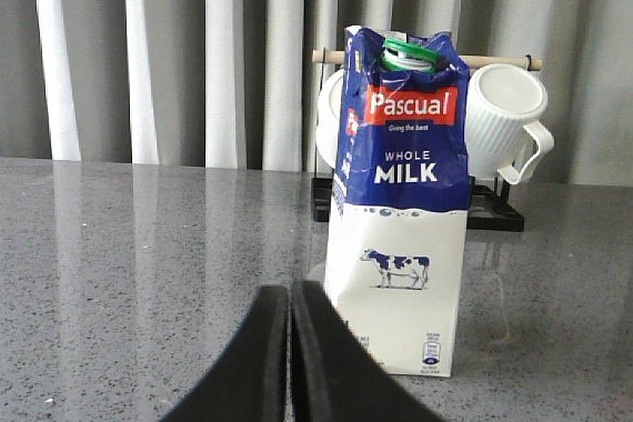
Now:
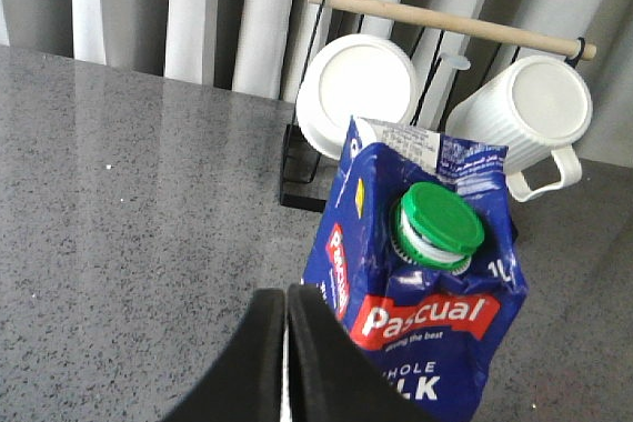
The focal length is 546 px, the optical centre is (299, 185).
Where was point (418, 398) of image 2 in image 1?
[423, 180]
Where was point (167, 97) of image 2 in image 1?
[210, 175]
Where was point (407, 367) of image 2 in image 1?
[409, 153]
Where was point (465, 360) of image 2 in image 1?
[450, 148]
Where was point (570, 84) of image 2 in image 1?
[525, 80]
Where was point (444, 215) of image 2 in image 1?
[411, 46]
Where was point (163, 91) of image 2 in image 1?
[207, 173]
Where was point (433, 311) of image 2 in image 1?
[417, 106]
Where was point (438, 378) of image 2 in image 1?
[434, 164]
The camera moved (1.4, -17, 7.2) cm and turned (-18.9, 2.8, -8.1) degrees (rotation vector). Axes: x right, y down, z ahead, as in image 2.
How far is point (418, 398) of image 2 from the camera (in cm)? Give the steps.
Match in image 1: (423, 180)
Lens distortion: small
With the camera's turn undone = (423, 180) rotated by (18.9, -2.8, 8.1) degrees = (414, 11)
Shift in y = 11 − 398 = -387 px
Pixels from centre = 11 − 185 = -174 px
Depth = (focal length × move down − pixels from centre × move ahead) ÷ shift = (546 × (-17) − (-174) × 7.2) ÷ (-387) = (-9282 − (-1252.8)) ÷ (-387) = -8029.2 ÷ (-387) = 20.7 cm
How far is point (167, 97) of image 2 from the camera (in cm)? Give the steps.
Match in image 1: (210, 175)
Lens distortion: small
With the camera's turn undone = (210, 175) rotated by (18.9, -2.8, 8.1) degrees = (191, -30)
Shift in y = -30 − 97 = -127 px
Pixels from centre = -30 − 185 = -215 px
Depth = (focal length × move down − pixels from centre × move ahead) ÷ shift = (546 × (-17) − (-215) × 7.2) ÷ (-127) = (-9282 − (-1548)) ÷ (-127) = -7734 ÷ (-127) = 60.9 cm
